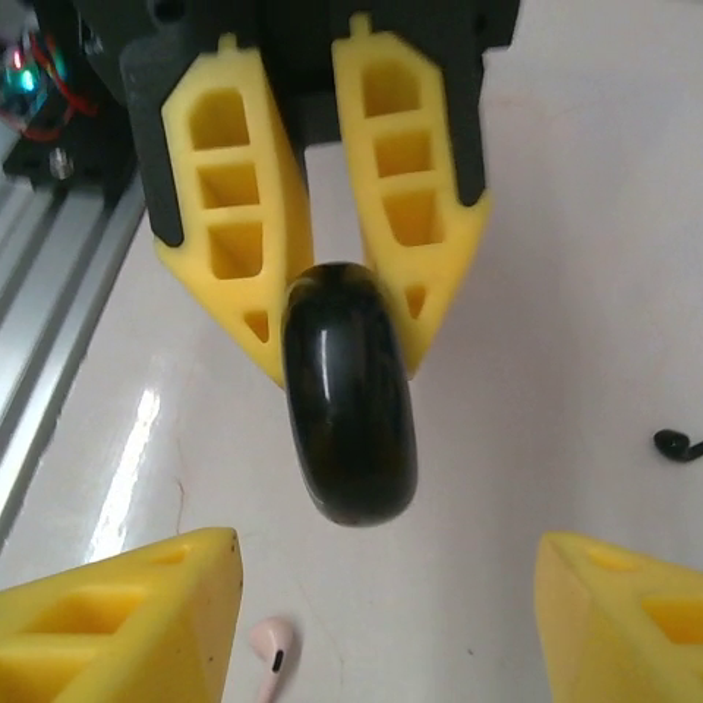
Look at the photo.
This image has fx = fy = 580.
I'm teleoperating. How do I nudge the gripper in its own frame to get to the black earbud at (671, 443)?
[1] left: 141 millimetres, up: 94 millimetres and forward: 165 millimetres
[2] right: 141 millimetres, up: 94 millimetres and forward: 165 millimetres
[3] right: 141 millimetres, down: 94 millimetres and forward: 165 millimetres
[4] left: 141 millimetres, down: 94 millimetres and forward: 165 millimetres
3

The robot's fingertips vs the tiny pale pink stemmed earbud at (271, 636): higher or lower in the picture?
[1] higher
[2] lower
1

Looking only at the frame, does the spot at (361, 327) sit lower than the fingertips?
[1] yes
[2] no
2

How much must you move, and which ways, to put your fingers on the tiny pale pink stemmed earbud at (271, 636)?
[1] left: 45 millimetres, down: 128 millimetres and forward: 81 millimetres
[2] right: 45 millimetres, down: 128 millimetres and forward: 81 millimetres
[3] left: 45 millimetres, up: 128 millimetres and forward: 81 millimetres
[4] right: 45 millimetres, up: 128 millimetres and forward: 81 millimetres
1

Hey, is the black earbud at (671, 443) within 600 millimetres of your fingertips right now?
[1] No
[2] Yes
2

